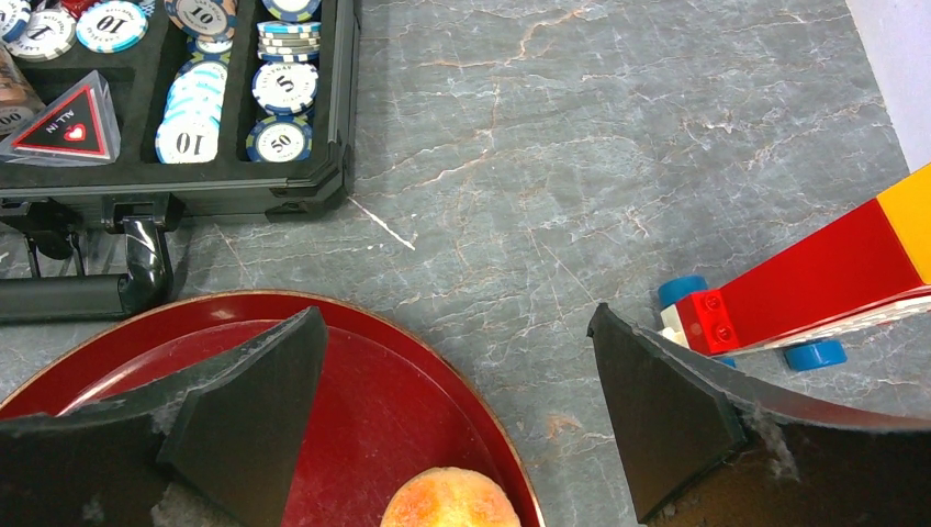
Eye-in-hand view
- Relative to the gripper, is the black case at (x=131, y=197) on the left?
(A) Yes (B) No
- A
- Relative to the gripper, is the triangular marker at (x=69, y=136) on the left?
(A) No (B) Yes
- B
- Give the along-axis distance from the fingertip plane to the triangular marker at (x=69, y=136).
(A) 1.6in (B) 5.5in (C) 2.9in
- B
- In the approach direction, what's the distance between the fingertips and the black case at (x=131, y=197)?
(A) 4.2in (B) 2.2in
- A
- How far does the orange round at (x=450, y=496) sit from the gripper fingertips?
(A) 4.3in (B) 6.6in
- A
